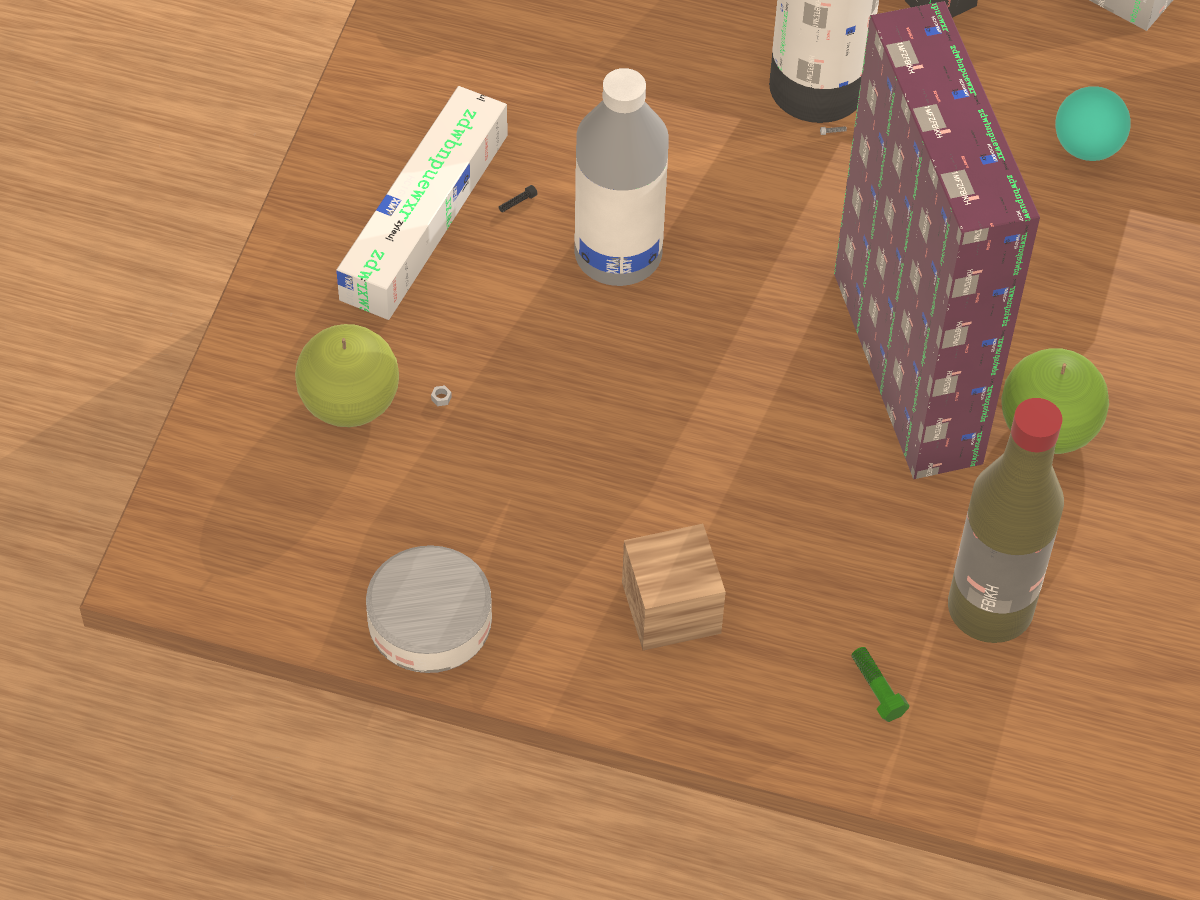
how far away is the bolt @ (880, 686) from the camera in this shot
I need it in m.
Answer:
1.95
What's the camera depth reading for the box @ (932, 238)? I need it in m.
Answer:
1.89
Does the point at (399, 735) or the bottle @ (620, 184) sit farther from the camera?
Answer:
point at (399, 735)
i need the depth for the point at (450, 323)
I need it in m.
Answer:
2.13
Range to the point at (392, 595)? I need it in m.
Answer:
1.96
How far does the camera sit from the point at (118, 569)? I need it in m.
Answer:
2.01
what is distance of the point at (430, 559) to the camera
I need it in m.
Answer:
1.98
Does the gap between the lens and the point at (713, 72) exceed 1 metre? Reply YES or NO.
Answer:
YES
